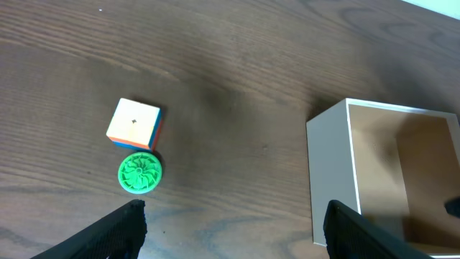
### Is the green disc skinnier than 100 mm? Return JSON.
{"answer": true}

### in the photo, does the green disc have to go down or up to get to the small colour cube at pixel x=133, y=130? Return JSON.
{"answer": "up"}

